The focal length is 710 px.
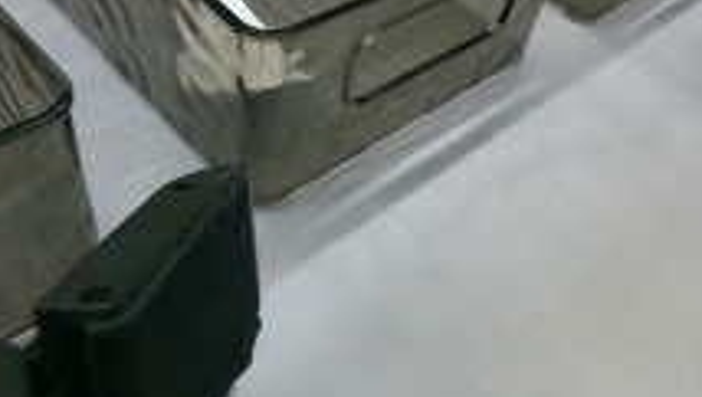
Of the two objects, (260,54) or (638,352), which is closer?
(260,54)

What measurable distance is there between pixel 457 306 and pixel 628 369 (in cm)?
5.9

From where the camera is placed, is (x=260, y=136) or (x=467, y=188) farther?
(x=467, y=188)

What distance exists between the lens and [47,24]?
0.296 m

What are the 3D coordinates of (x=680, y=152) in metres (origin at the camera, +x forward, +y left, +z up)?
(0.287, -0.141, 0.019)

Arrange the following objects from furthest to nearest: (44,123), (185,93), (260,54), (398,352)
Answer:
(185,93)
(398,352)
(260,54)
(44,123)

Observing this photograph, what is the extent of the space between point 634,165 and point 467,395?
0.127m

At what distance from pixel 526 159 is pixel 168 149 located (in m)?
0.134

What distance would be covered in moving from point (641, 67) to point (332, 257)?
184mm

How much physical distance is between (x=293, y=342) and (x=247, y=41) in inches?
3.55

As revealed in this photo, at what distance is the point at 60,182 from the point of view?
181mm

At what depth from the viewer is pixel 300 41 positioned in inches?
7.69

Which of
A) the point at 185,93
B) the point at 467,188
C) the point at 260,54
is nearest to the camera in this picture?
the point at 260,54

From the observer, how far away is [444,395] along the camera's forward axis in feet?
0.701

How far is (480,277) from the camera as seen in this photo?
0.788ft

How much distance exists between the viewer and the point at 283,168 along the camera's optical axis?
238 mm

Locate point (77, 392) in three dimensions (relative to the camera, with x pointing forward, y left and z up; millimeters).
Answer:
(69, 24, -17)

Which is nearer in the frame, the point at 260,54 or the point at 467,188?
the point at 260,54

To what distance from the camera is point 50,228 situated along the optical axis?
190 mm

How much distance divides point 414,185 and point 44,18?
0.164 meters

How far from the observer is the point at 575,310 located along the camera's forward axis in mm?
235

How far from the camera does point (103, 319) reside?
0.222ft

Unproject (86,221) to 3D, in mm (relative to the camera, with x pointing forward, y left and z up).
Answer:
(199, 68, -6)
